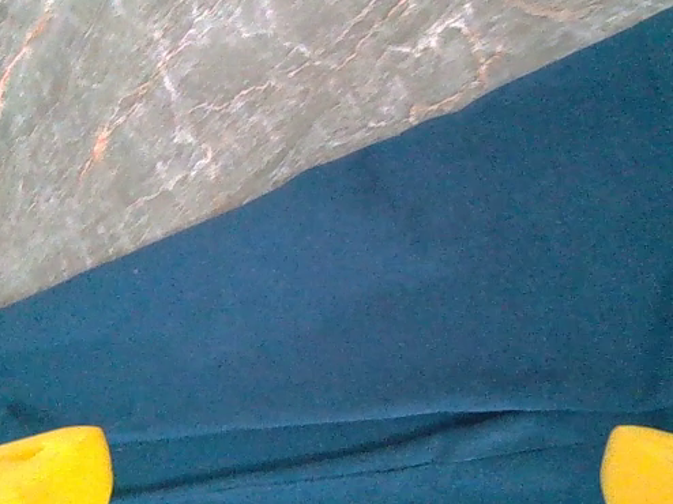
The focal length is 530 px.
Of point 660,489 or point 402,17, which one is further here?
point 402,17

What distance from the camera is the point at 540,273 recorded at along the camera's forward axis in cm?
18.3

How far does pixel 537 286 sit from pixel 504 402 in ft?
0.14

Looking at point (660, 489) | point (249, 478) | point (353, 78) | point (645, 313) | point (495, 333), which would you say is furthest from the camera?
point (249, 478)

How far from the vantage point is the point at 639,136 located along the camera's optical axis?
6.59 inches

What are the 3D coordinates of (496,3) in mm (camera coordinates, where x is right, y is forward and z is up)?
(59, 192, 91)

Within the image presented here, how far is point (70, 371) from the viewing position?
0.31 metres

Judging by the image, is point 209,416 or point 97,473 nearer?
point 97,473

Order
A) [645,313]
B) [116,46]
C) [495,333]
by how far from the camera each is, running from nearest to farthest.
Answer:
[645,313], [495,333], [116,46]

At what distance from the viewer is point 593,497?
171 millimetres

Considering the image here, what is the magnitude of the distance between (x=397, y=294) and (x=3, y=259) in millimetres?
285

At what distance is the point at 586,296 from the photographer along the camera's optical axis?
17.6 cm

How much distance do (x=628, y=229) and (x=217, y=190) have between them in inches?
7.08

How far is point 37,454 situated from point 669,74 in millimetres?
190

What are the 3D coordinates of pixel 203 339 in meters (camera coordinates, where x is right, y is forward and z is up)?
(-0.065, 0.265, -0.043)

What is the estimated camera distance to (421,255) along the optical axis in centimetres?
20.6

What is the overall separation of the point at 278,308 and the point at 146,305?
3.43 inches

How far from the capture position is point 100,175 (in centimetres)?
30.6

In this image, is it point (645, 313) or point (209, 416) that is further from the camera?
point (209, 416)

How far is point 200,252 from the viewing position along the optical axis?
265 mm

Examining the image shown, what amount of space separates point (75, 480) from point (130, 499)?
8.96 inches

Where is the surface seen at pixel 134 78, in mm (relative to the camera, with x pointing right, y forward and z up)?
(-110, 292, 94)

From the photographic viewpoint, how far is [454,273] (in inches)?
7.85
